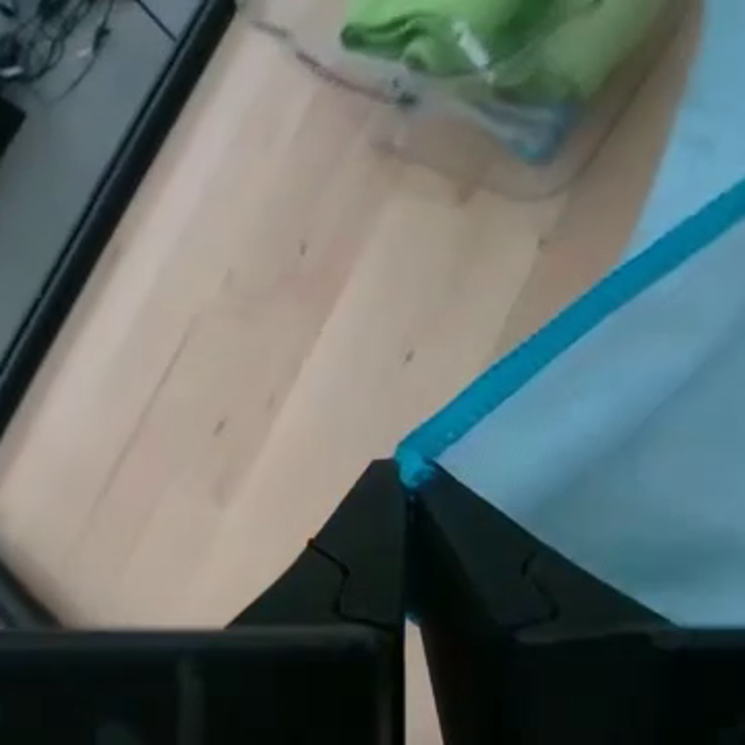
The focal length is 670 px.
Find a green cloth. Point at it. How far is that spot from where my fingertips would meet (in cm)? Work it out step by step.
Where the fingertips would meet: at (406, 496), depth ≈ 11.0 cm
Green cloth: at (526, 50), depth ≈ 29.2 cm
Forward = object depth - fingertip depth = 29.2 - 11.0 = 18.2 cm
Right of the fingertips ≈ 7.0 cm
Down from the fingertips ≈ -16.3 cm
Total distance = √(forward² + right² + down²) = √(18.2² + 7.0² + (-16.3)²) = 25.4 cm
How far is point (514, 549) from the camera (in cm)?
7.4
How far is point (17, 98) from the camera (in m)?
2.340
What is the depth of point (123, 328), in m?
0.445
